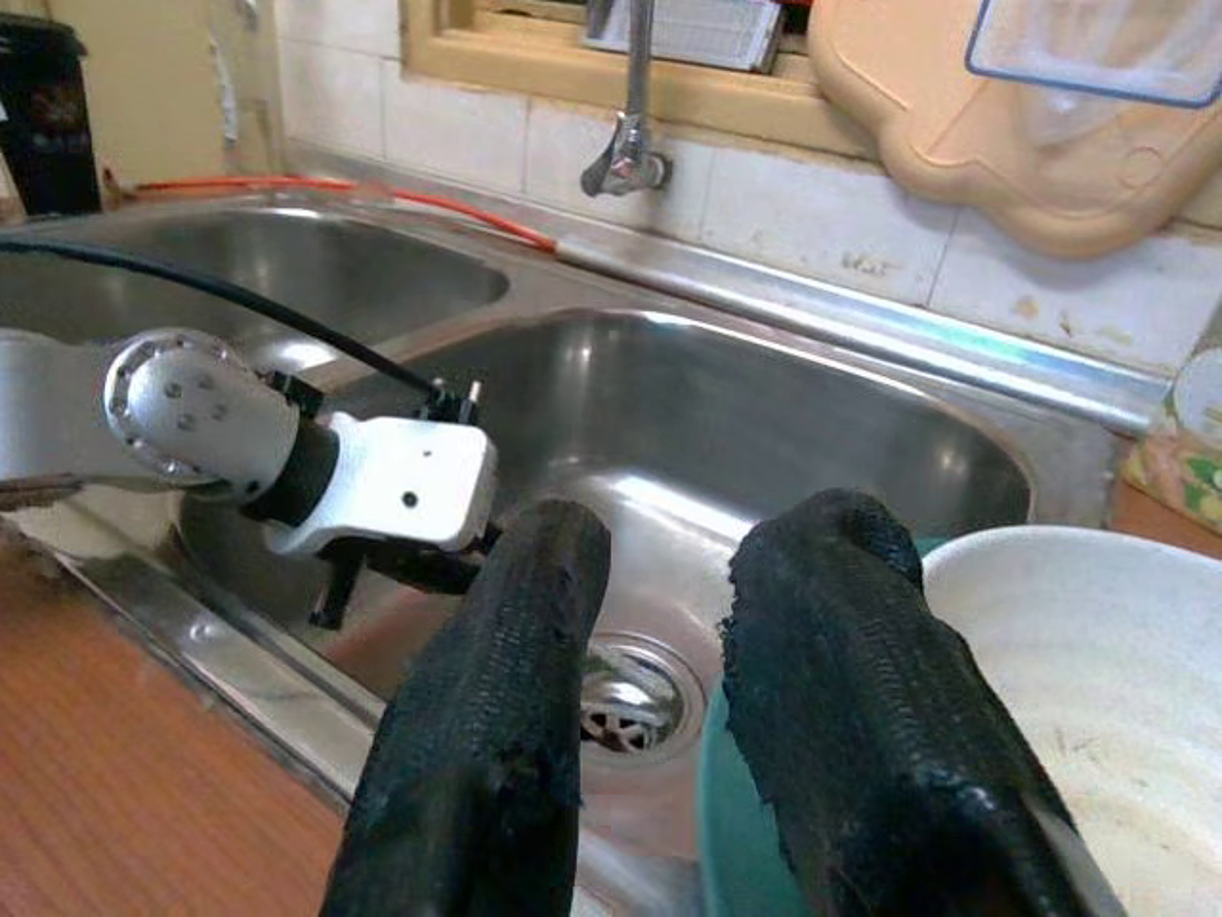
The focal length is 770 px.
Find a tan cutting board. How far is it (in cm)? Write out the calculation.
Position in the image: (1083, 195)
Edge pixels: (810, 39), (1185, 201)
Span in the image = √((1185 − 810)² + (201 − 39)²) = 408 px
Physical span ≈ 25.0 cm
Distance from the camera = focal length × physical span / span in the image = 770 × 25.0 / 408 = 47.2 cm
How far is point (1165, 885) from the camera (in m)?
0.174
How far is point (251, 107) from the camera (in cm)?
82.4
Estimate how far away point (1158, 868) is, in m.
0.178
